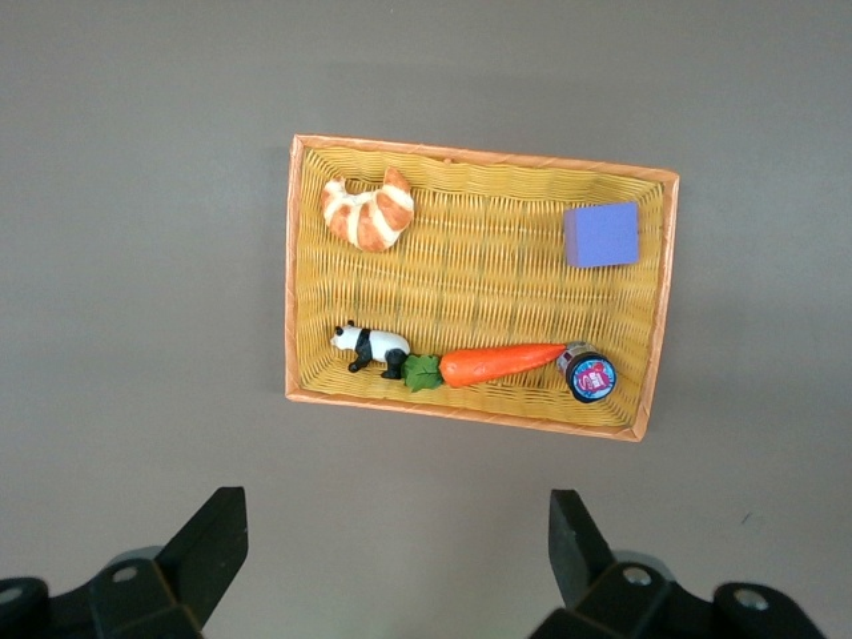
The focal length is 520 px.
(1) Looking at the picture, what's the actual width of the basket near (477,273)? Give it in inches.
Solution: 11.2
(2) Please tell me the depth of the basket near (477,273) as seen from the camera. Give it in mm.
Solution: 600
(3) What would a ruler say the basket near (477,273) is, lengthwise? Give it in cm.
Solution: 40.2
